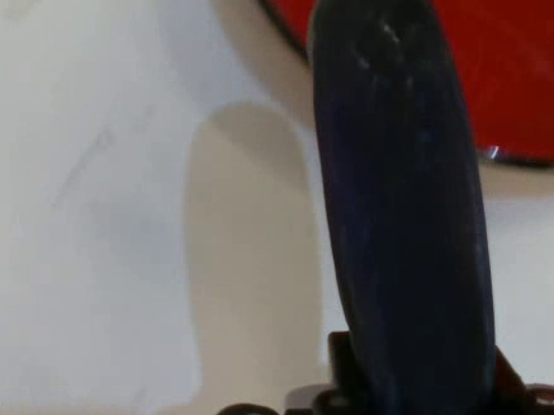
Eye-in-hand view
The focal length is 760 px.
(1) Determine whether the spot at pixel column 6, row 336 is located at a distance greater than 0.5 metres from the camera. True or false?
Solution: False.
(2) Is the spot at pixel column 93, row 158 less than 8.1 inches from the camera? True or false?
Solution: False.
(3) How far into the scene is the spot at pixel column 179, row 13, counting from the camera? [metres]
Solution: I'd say 0.330 metres.
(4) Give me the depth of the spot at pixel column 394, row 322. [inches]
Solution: 5.7 inches or so.
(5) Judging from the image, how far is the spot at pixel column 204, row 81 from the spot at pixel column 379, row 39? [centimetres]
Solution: About 17.9 centimetres.
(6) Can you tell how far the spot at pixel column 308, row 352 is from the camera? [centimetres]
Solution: 28.6 centimetres from the camera.
